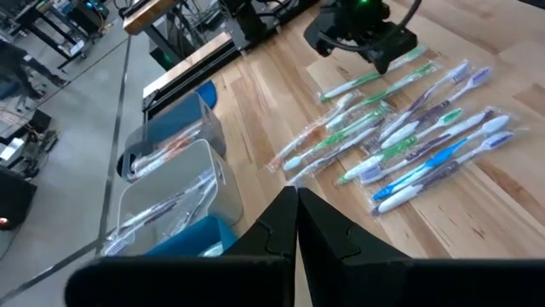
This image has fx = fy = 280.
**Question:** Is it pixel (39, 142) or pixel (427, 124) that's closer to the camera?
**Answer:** pixel (427, 124)

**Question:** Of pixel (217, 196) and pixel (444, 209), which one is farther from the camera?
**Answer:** pixel (217, 196)

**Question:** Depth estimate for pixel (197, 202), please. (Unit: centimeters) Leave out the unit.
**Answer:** 49.5

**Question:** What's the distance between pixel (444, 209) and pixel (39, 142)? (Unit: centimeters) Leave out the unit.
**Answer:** 463.1

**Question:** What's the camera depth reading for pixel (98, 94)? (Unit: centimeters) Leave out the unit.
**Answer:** 376.7

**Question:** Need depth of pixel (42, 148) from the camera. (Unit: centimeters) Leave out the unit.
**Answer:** 352.1

